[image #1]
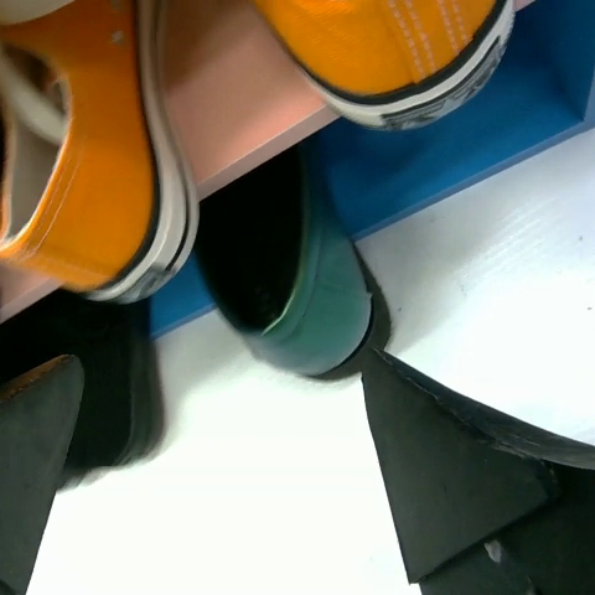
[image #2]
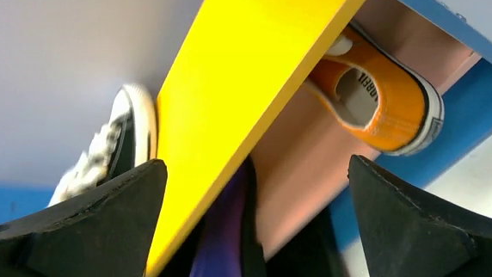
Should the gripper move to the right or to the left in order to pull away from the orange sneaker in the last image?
Left
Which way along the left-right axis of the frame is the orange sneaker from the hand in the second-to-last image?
Right
